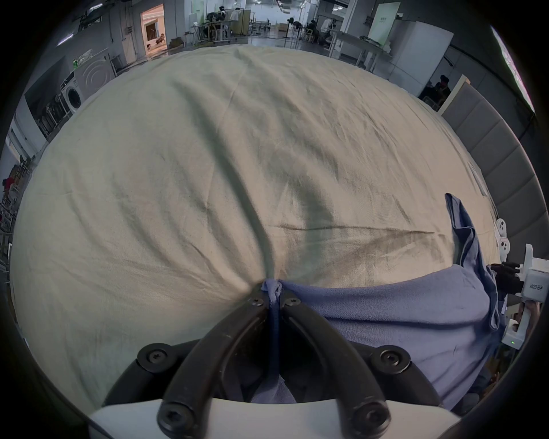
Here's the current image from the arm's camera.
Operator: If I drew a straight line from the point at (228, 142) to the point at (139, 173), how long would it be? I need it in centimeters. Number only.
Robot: 8.6
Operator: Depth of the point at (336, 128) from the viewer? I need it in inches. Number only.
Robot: 6.2
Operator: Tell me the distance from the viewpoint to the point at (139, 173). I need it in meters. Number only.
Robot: 0.108
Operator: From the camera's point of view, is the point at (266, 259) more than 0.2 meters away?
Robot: No
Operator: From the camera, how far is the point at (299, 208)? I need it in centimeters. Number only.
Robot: 12.7
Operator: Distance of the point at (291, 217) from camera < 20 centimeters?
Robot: Yes
